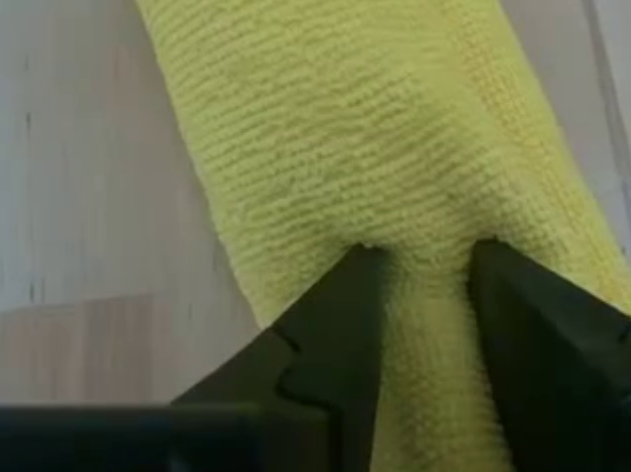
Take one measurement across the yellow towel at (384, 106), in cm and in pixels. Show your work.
Actual size ≈ 6.3 cm
Edge pixels: (208, 193), (515, 42)
Size in the image = √((515 - 208)² + (193 - 42)²) = 342 px
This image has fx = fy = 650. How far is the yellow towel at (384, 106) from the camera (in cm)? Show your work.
Depth = focal length × actual size / size in the image = 650 × 6.3 / 342 = 12.0 cm
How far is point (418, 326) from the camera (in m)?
0.107
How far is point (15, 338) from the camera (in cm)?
11.3
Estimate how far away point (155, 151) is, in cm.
12.3
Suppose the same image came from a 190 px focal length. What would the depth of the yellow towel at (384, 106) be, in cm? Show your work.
Depth = focal length × actual size / size in the image = 190 × 6.3 / 342 = 3.5 cm
